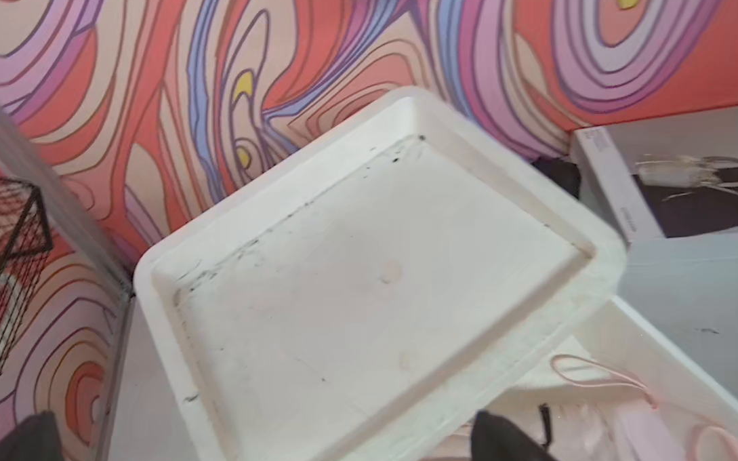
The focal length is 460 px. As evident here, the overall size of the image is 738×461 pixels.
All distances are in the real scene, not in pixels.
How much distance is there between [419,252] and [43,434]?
10.79 inches

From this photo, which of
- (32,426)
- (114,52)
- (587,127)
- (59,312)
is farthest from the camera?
(587,127)

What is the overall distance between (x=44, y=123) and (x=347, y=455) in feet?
1.682

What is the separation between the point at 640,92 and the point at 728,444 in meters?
0.497

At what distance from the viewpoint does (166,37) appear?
1.523 feet

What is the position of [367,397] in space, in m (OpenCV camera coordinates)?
(-0.004, 0.090, 0.282)

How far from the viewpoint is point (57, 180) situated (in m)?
0.547

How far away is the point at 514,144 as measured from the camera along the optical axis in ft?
2.293

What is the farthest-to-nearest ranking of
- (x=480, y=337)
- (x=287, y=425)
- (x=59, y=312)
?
(x=59, y=312)
(x=480, y=337)
(x=287, y=425)

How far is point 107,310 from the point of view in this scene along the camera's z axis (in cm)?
66.6

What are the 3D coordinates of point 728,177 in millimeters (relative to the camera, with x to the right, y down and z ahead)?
(376, -59, 597)

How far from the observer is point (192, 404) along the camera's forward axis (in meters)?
0.266

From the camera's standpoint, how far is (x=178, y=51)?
18.89 inches

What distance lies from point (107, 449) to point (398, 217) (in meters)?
0.461

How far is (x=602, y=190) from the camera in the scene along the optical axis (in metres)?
0.615

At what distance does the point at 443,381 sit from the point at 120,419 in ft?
1.505

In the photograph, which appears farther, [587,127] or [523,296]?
[587,127]

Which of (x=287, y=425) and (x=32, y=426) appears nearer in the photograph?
(x=32, y=426)

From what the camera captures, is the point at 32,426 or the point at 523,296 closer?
the point at 32,426

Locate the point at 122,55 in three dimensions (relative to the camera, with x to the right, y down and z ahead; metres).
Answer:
(-0.283, -0.190, 0.462)

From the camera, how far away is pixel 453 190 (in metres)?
0.365

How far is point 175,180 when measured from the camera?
607 mm

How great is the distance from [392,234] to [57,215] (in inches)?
19.59
